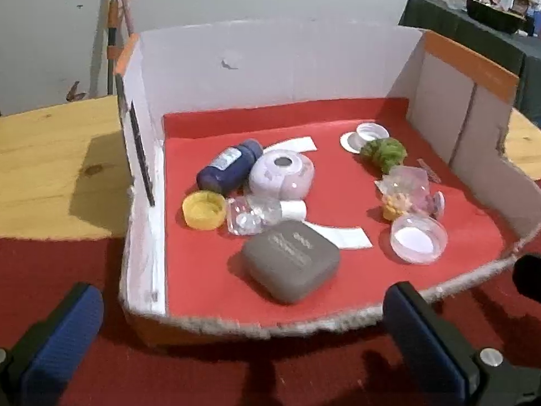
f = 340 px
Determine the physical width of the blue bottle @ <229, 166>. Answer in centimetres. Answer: roughly 2.9 centimetres
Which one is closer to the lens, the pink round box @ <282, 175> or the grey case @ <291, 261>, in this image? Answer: the grey case
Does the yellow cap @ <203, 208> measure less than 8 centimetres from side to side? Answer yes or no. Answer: Yes.
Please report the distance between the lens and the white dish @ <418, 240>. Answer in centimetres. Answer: I'd estimate 20.6 centimetres.
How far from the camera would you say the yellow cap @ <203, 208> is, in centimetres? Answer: The depth is 23.7 centimetres.
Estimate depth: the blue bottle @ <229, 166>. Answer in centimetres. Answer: 24.5 centimetres.
